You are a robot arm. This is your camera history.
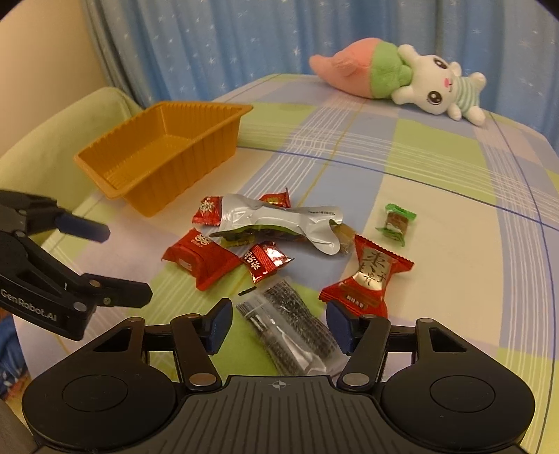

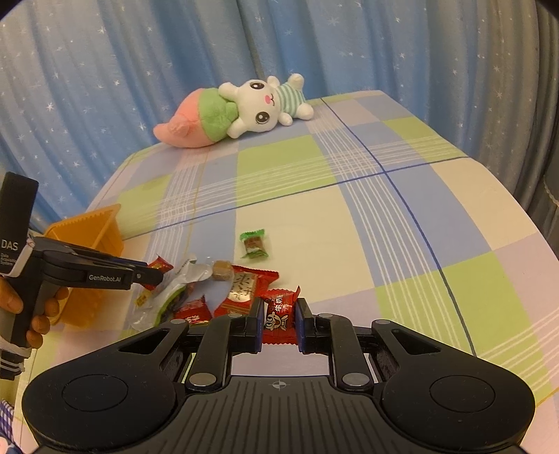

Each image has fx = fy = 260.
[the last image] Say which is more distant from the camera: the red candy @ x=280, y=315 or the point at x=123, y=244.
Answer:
the point at x=123, y=244
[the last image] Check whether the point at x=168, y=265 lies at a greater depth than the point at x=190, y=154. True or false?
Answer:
false
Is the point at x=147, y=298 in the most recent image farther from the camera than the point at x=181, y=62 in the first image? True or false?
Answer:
false
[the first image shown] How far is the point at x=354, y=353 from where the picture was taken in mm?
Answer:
about 69 millimetres
